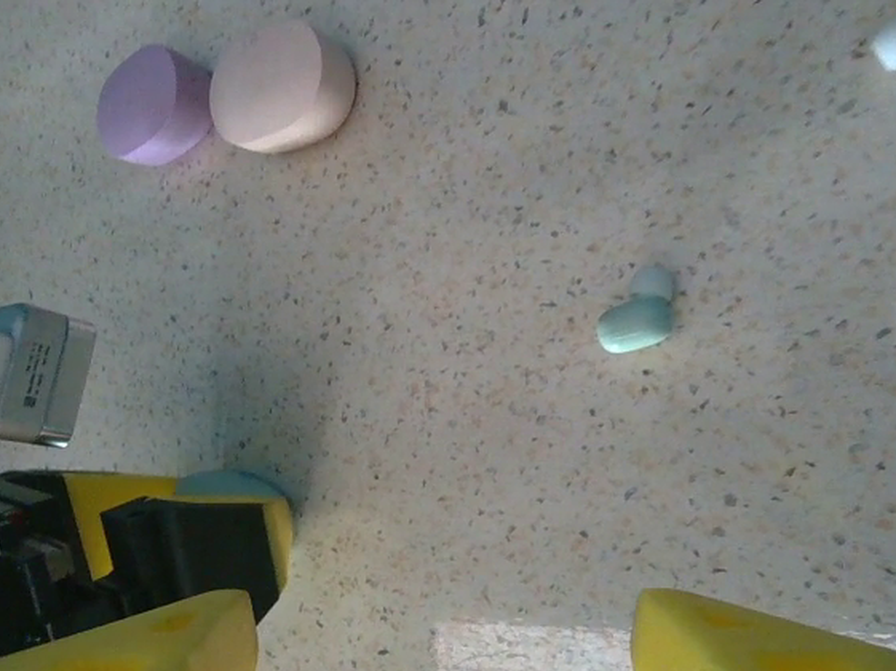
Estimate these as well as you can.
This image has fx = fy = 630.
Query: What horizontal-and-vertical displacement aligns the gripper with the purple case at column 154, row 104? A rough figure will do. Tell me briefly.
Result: Roughly 5 inches to the left and 3 inches up.
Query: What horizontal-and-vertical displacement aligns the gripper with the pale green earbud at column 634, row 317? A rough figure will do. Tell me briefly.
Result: Roughly 2 inches to the right and 0 inches up.
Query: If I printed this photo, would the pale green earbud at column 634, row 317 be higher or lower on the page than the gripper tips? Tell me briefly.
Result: The pale green earbud at column 634, row 317 is higher in the photo.
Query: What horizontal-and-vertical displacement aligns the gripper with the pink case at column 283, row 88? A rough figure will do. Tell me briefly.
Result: Roughly 2 inches to the left and 3 inches up.
